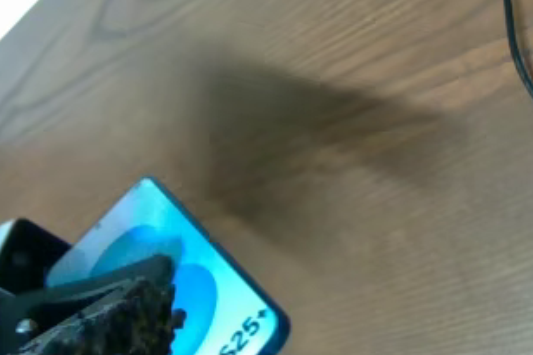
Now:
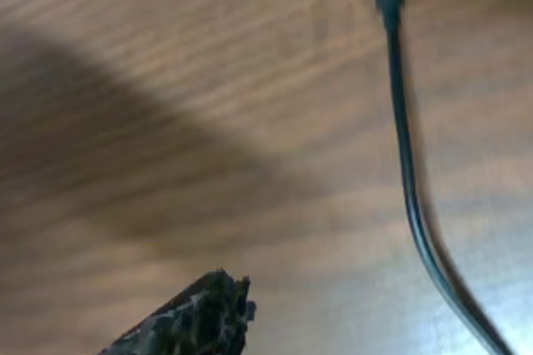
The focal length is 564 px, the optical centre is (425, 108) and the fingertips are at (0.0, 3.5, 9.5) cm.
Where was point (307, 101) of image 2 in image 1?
out of view
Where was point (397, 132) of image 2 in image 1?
[506, 4]
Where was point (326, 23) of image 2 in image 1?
out of view
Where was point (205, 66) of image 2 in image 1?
out of view
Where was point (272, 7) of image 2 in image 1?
out of view
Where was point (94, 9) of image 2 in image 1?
out of view
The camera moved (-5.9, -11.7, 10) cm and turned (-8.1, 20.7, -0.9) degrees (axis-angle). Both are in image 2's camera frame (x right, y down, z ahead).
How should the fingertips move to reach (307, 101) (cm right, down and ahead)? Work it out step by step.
Match in image 1: out of view, so can't triangulate
Estimated depth ≈ 22.4 cm
Right of the camera = (x - centre x) · depth / focal length = (307 - 425) · 22.4 / 564 = -4.7 cm
Down from the camera = (y - centre y) · depth / focal length = (101 - 108) · 22.4 / 564 = -0.3 cm
Offset = (right, down, depth) - fingertips = (-4.7, -0.3, 22.4) - (0.0, 3.5, 9.5) = (-4.7, -3.8, 12.9) cm
If I closed now, would that point be between the fingertips? no
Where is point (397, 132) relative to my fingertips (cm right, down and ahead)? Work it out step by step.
Match in image 1: (506, 4)
Lens distortion: small
Without the rotation = (506, 4) rotated by (8.1, -20.7, 0.9) degrees = (301, -84)
Parallax in y = -84 - 132 = -216 px
Pixels from centre = -84 - 108 = -192 px
Depth = (focal length · move down - pixels from centre · move ahead) / parallax = (564 · (-11.7) - (-192) · 10) / (-216) = (-6598.8 - (-1920)) / (-216) = -4678.8 / (-216) = 21.7 cm
Right of the camera = (x - centre x) · depth / focal length = (397 - 425) · 21.7 / 564 = -1.1 cm
Down from the camera = (y - centre y) · depth / focal length = (132 - 108) · 21.7 / 564 = 0.9 cm
Offset = (right, down, depth) - fingertips = (-1.1, 0.9, 21.7) - (0.0, 3.5, 9.5) = (-1.1, -2.6, 12.2) cm
If I closed now, would that point be between the fingertips? no
